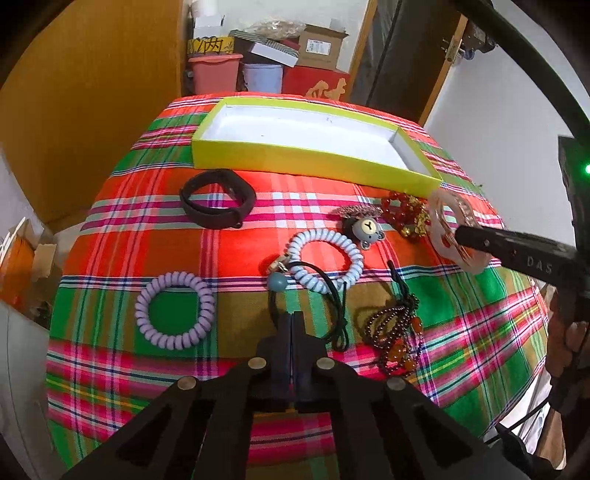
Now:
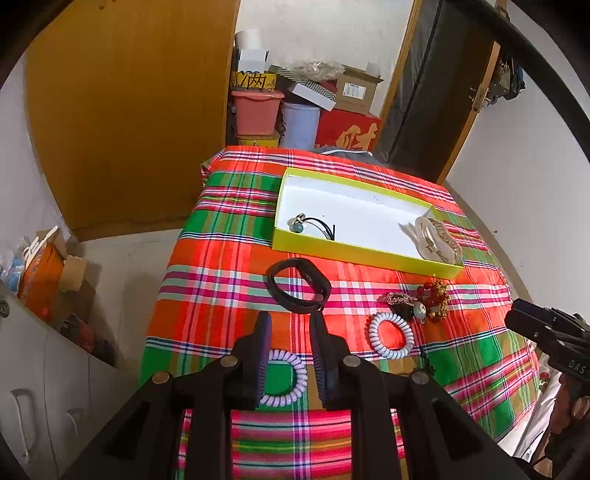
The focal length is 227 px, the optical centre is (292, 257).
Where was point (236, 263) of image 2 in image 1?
[153, 187]
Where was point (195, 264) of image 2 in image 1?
[113, 197]
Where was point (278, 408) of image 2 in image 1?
[176, 352]
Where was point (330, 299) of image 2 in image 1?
[258, 212]
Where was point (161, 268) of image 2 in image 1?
hidden
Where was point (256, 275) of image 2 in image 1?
[172, 195]
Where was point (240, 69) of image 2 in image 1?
[196, 36]
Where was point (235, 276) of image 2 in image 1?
[149, 200]
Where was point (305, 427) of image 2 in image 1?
hidden
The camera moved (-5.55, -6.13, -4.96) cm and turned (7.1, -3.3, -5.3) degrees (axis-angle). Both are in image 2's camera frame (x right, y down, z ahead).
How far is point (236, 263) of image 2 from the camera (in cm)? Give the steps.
Match in image 1: (153, 187)
Lens distortion: too large to triangulate
Depth by eye ≈ 24.5 cm
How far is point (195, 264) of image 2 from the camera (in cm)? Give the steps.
Match in image 1: (113, 197)
Lens distortion: too large to triangulate
Depth by eye ≈ 23.4 cm
